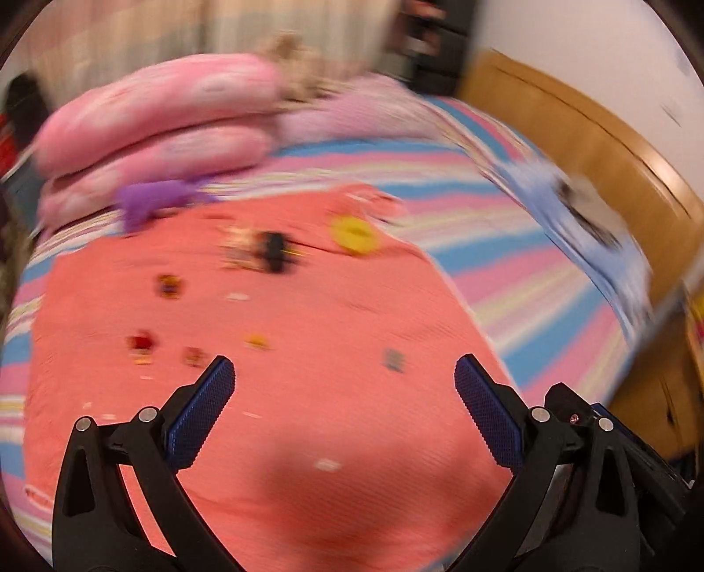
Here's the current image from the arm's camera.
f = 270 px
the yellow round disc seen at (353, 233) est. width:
8 centimeters.
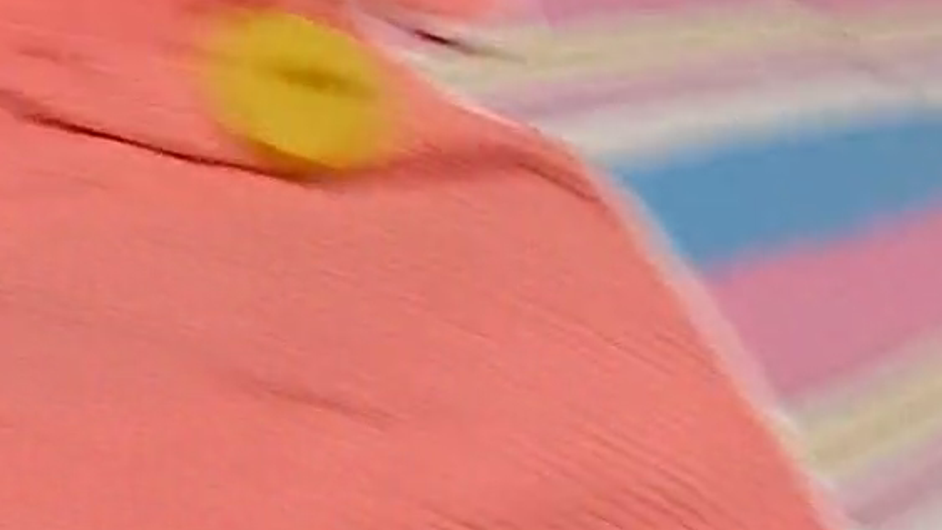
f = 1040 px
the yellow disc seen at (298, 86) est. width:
7 centimeters.
